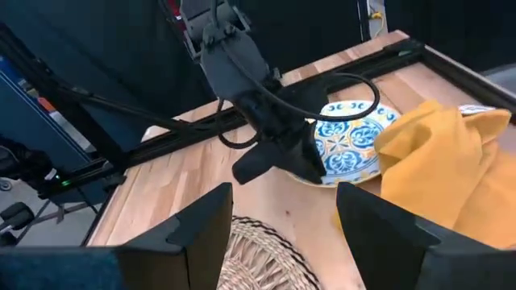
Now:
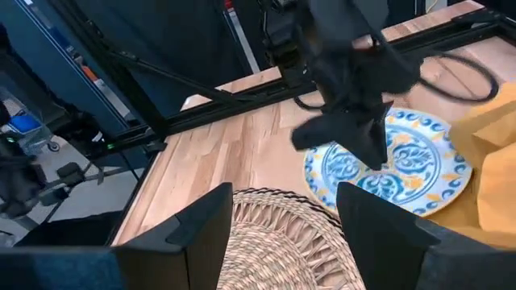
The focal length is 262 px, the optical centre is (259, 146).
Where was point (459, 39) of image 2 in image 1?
[389, 65]
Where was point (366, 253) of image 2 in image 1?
on the gripper
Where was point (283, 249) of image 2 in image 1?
[238, 276]
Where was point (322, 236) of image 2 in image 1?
[274, 259]
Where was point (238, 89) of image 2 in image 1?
[196, 118]
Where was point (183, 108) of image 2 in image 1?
[143, 139]
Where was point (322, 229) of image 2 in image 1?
[274, 253]
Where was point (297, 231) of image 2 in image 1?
[252, 256]
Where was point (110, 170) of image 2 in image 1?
[72, 206]
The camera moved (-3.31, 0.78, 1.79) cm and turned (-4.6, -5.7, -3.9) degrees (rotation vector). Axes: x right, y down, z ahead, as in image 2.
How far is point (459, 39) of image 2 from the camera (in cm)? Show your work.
In image 1: (389, 65)
Lens distortion: small
Corrected for the turn = (389, 65) rotated by (4.6, 5.7, 3.9) degrees = (434, 47)
Parallax in x = 434 - 459 = -25 px
Pixels from centre = 434 - 259 = 175 px
Depth = (focal length × move right - pixels from centre × move ahead) / parallax = (262 × (-3.31) - 175 × 1.79) / (-25) = (-867.22 - 313.25) / (-25) = -1180.47 / (-25) = 47.2 cm
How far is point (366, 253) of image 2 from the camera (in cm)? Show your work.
In image 1: it moves with the camera, so can't triangulate
Estimated depth ≈ 8.2 cm
